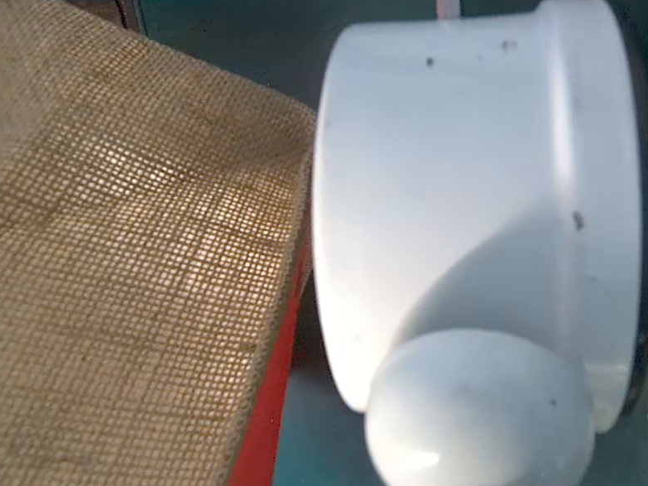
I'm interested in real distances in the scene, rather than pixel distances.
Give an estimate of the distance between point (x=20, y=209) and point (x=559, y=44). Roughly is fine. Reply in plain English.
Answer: The straight-line distance between point (x=20, y=209) and point (x=559, y=44) is 6 inches.
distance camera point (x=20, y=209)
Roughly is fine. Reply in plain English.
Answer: Point (x=20, y=209) has a depth from the camera of 7 inches.
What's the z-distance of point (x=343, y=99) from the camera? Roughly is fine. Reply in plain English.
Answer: The z-distance from the camera to point (x=343, y=99) is 4 inches.
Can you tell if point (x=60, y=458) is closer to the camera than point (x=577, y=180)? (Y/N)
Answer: N
